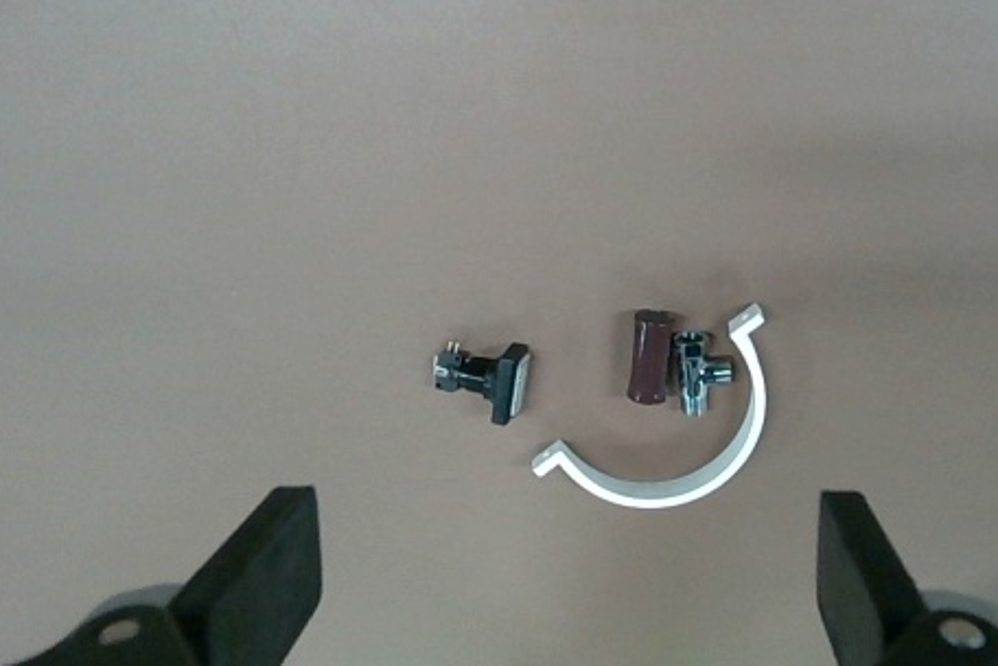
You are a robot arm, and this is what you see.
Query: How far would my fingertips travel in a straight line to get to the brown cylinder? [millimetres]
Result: 418
